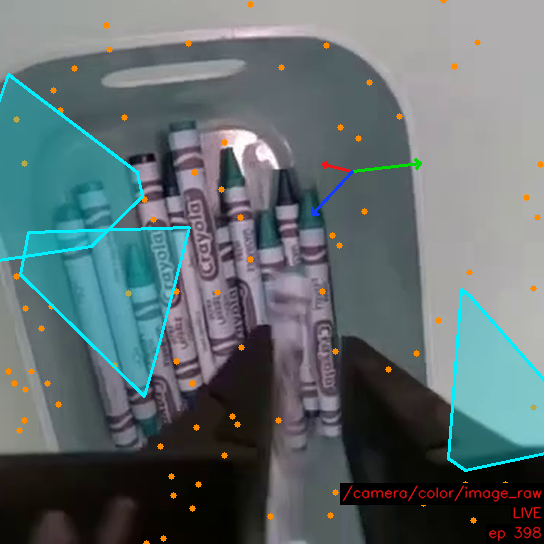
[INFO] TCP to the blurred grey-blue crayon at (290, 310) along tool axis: 0.061m
